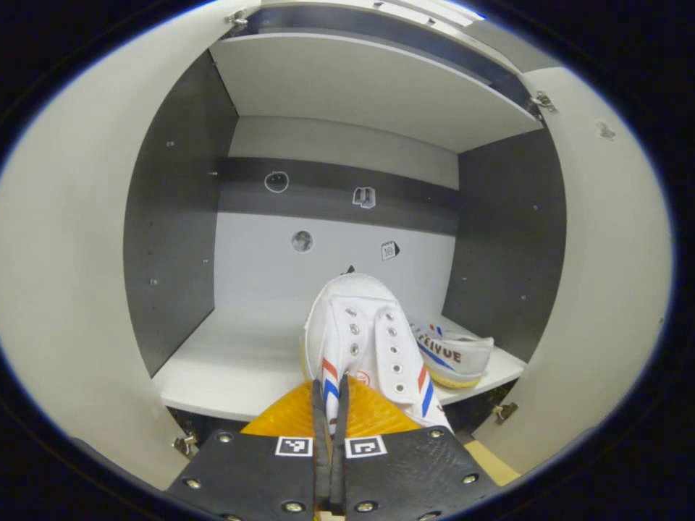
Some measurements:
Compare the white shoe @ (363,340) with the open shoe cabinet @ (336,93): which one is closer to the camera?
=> the white shoe
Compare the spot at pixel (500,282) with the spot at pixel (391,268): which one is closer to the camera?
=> the spot at pixel (500,282)
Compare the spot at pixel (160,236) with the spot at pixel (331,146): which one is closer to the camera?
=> the spot at pixel (160,236)
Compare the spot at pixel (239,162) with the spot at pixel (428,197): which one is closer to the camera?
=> the spot at pixel (239,162)
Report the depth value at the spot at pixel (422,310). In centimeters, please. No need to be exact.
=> ~52cm
